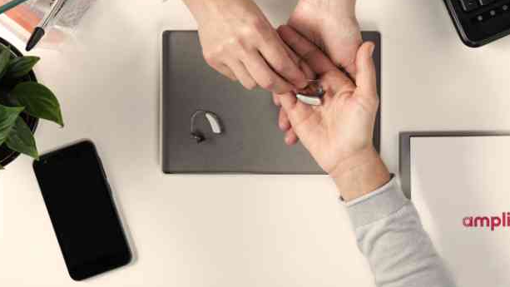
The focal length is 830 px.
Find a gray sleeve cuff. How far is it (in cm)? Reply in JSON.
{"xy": [376, 205], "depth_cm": 88.4}
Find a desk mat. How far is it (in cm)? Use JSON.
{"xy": [234, 114], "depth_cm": 93.8}
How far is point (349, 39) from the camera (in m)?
0.900
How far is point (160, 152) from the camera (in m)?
0.942
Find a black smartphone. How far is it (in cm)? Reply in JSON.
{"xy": [81, 210], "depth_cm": 94.4}
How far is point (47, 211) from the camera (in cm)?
94.4
